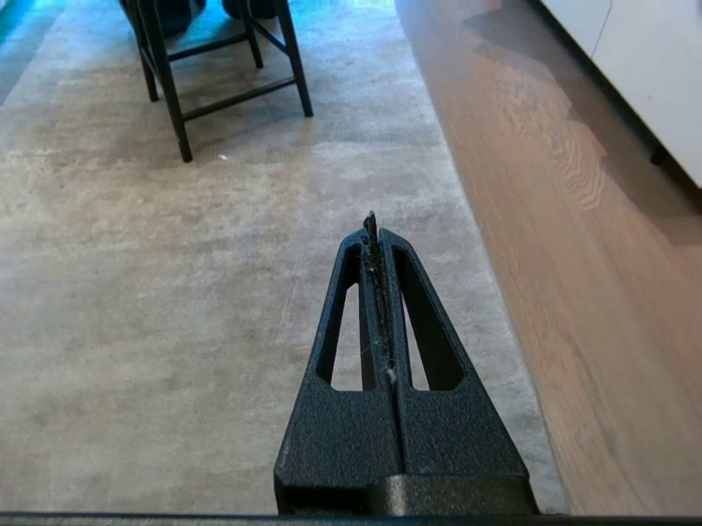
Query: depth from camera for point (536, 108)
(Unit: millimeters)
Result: Depth: 1445 millimeters.
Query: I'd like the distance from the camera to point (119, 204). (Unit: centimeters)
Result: It's about 123.6 centimeters away.
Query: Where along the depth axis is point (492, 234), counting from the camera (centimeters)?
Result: The depth is 112.8 centimeters.
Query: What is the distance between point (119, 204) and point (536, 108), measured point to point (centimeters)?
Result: Looks like 122.7 centimeters.
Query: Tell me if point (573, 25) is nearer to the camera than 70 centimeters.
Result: No
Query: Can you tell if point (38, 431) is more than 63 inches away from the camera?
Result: No
